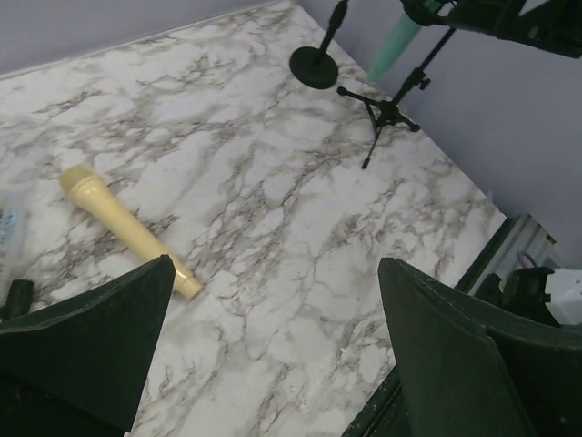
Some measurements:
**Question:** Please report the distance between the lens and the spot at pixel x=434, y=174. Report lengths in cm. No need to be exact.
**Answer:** The spot at pixel x=434, y=174 is at a depth of 74 cm.

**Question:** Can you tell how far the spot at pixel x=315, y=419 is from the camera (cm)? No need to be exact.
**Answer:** The spot at pixel x=315, y=419 sits 47 cm from the camera.

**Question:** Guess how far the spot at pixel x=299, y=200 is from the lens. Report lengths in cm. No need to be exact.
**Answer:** The distance between the lens and the spot at pixel x=299, y=200 is 60 cm.

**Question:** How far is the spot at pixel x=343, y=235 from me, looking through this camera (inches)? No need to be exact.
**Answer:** The spot at pixel x=343, y=235 has a depth from the camera of 24 in.

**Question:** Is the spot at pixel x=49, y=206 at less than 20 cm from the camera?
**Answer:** No.

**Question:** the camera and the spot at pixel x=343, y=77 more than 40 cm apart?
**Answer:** Yes.

